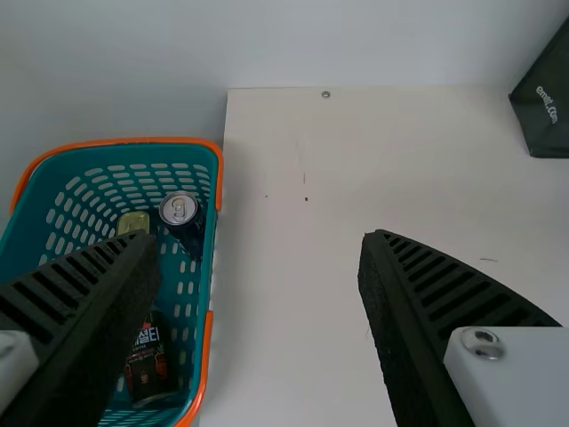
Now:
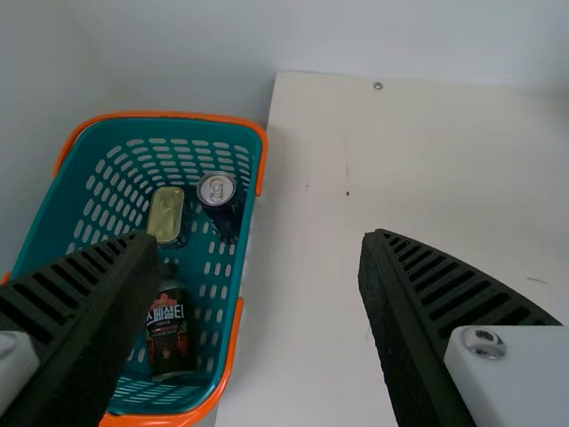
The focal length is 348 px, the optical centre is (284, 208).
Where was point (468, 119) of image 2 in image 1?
[412, 118]
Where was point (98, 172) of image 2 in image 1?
[58, 204]
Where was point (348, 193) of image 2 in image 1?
[306, 198]
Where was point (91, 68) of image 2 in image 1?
[42, 103]
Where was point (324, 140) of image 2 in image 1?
[280, 151]
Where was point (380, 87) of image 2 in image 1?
[328, 95]
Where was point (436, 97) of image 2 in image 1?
[380, 100]
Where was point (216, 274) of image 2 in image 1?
[190, 293]
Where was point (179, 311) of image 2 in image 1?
[154, 334]
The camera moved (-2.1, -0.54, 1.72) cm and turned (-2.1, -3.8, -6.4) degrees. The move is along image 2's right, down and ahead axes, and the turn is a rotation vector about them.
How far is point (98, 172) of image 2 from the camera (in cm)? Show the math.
Same point in image 1: (58, 204)
Lens distortion: small
With the camera's turn undone = (58, 204) rotated by (2.1, 3.8, 6.4) degrees = (91, 169)
Parallax in x = 91 − 98 = -7 px, too small to triangulate
Depth ≈ 50.2 cm
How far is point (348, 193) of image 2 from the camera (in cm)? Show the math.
Same point in image 1: (306, 198)
Lens distortion: small
With the camera's turn undone = (306, 198) rotated by (2.1, 3.8, 6.4) degrees = (331, 189)
Parallax in x = 331 − 348 = -17 px
Pixels from centre = 331 − 284 = 47 px
Depth = (focal length × move right − pixels from centre × move ahead) / parallax = (348 × (-2.1) − 47 × 1.72) / (-17) = (-730.8 − 80.84) / (-17) = -811.64 / (-17) = 47.7 cm
